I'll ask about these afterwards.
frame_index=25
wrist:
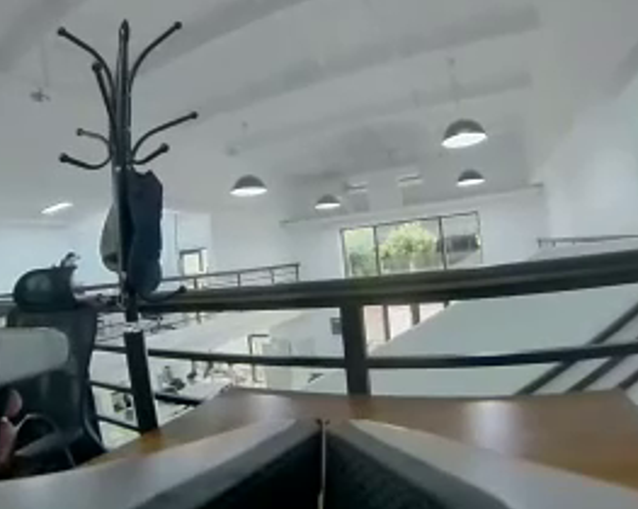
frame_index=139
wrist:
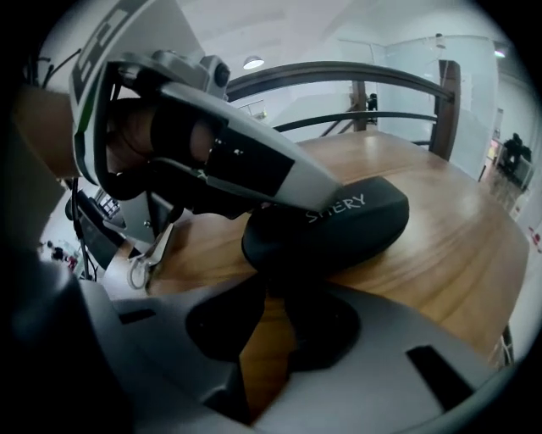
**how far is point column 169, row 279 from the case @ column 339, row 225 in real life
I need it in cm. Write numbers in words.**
twenty-one centimetres

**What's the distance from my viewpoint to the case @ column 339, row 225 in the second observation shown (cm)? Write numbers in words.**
eight centimetres

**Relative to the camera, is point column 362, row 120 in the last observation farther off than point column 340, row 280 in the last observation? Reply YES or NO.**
YES

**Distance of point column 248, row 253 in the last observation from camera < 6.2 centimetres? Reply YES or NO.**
NO

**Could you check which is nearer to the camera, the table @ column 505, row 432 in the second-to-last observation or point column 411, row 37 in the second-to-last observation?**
the table @ column 505, row 432 in the second-to-last observation

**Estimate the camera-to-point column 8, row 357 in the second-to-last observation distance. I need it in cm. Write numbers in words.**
fifteen centimetres

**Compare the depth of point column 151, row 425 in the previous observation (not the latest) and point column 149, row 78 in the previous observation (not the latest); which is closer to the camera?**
point column 151, row 425 in the previous observation (not the latest)

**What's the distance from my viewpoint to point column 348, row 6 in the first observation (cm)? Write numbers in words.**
three hundred thirty-five centimetres

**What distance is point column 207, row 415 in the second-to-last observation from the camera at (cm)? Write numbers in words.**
eighty-five centimetres

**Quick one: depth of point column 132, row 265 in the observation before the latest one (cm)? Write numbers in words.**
seventy-four centimetres

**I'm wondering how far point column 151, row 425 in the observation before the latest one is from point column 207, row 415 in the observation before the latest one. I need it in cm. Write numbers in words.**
fourteen centimetres

